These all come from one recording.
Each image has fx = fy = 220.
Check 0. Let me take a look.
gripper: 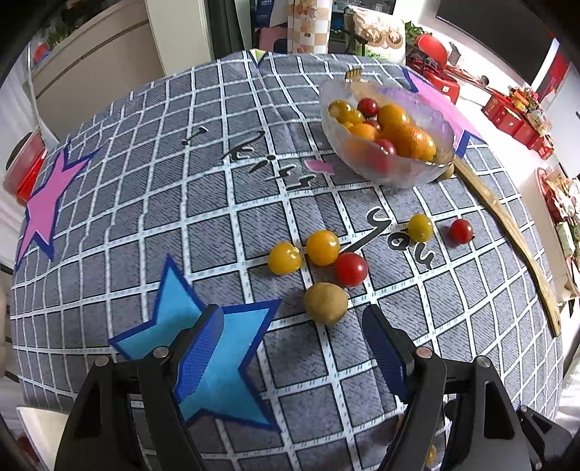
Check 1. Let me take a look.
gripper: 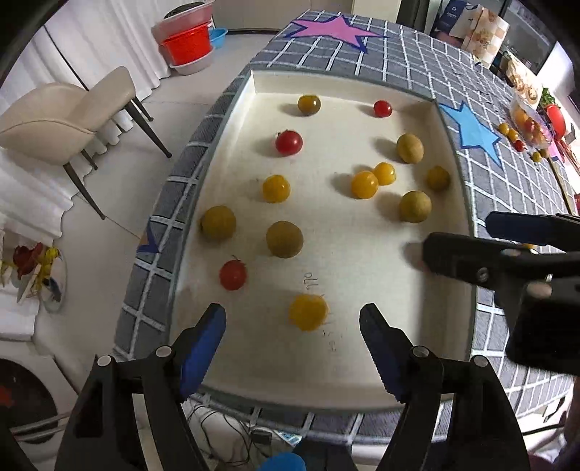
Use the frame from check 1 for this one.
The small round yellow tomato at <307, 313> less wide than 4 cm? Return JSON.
{"result": true}

